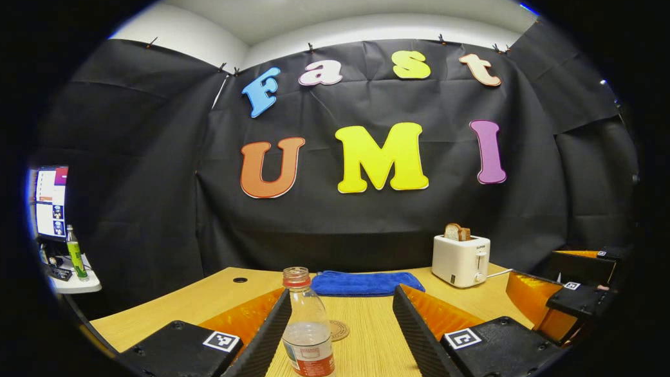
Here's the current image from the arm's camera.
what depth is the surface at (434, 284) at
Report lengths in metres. Roughly 0.491m from the viewpoint.
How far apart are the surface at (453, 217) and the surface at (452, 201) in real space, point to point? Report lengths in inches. roughly 2.6in
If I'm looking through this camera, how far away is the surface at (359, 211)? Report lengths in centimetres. Somewhere near 69.7cm.
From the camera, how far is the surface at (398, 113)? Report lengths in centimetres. It's about 75.1cm away.
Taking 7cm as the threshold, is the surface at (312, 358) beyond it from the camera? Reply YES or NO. YES
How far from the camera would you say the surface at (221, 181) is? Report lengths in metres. Somewhere near 0.830m.
